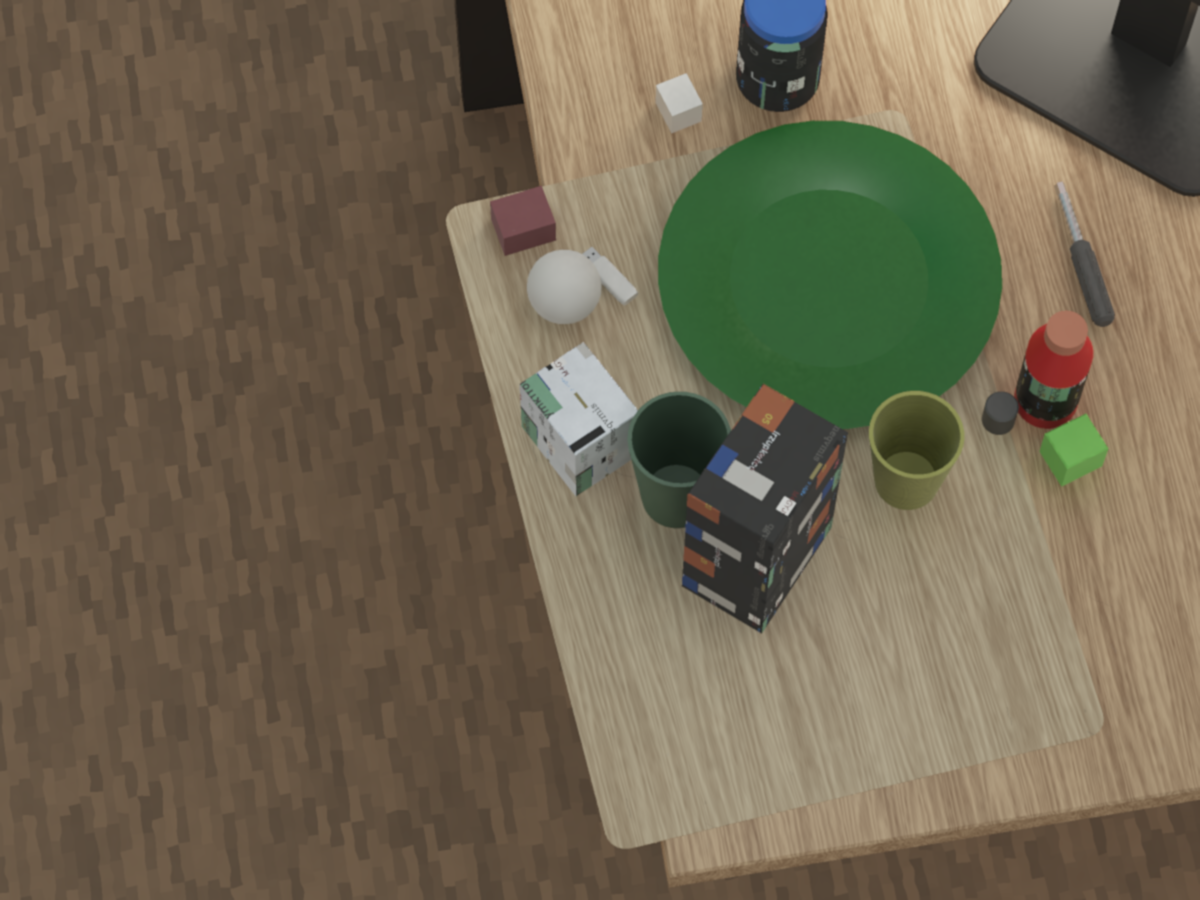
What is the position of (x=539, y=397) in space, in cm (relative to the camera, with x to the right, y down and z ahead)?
(-4.4, -3.8, 242.4)

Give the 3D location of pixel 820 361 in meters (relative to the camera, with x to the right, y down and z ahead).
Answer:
(0.168, -0.067, 2.519)

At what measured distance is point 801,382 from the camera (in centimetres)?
250.6

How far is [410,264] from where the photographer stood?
3.469 metres

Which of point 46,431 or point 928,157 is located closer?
point 928,157

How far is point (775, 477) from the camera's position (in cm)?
229.1

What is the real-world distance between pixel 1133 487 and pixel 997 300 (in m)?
0.178

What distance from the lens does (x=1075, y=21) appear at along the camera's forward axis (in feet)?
8.635

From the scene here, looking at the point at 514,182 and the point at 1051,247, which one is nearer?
the point at 1051,247

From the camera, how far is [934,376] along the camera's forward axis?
2504 millimetres

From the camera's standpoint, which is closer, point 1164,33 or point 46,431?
point 1164,33

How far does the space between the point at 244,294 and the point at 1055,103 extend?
112.8 cm

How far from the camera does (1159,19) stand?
8.431ft

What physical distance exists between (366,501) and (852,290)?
94.3 centimetres

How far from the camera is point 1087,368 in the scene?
242.6cm

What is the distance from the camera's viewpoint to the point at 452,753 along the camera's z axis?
10.682 feet

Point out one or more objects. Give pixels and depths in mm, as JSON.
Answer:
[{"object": "block", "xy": [523, 220], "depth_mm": 2537}, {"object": "bottle", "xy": [1054, 371], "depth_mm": 2418}]

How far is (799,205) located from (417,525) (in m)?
0.892
